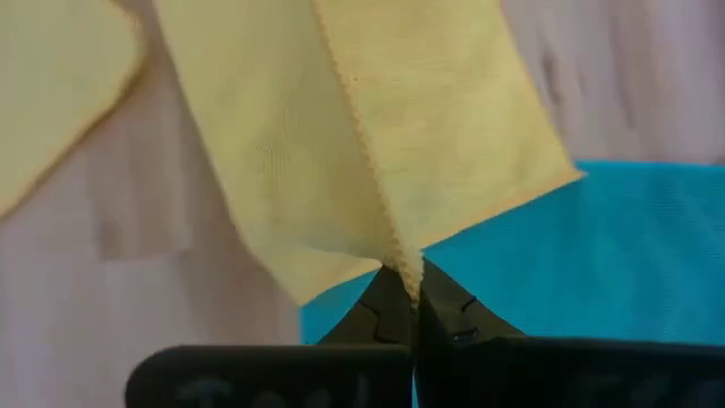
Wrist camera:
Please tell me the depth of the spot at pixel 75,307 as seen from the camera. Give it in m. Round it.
0.18 m.
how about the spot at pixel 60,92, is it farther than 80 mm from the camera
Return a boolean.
True
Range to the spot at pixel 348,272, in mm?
191 mm.
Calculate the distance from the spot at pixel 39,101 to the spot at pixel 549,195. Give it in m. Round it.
0.27 m.
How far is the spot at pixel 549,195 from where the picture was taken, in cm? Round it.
21 cm.
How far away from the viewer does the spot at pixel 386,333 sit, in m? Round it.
0.06 m.
